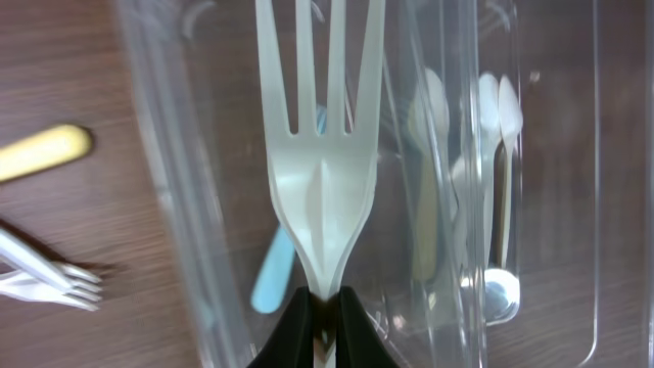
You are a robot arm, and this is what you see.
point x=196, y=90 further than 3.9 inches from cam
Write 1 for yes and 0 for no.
1

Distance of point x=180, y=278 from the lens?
9.3 inches

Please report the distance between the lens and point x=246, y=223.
9.7 inches

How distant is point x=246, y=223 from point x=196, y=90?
4.0 inches

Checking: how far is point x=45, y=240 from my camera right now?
8.5 inches

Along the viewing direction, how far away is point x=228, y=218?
9.5 inches

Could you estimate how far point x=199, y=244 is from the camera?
9.4 inches

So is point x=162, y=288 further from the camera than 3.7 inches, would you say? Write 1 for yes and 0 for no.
1

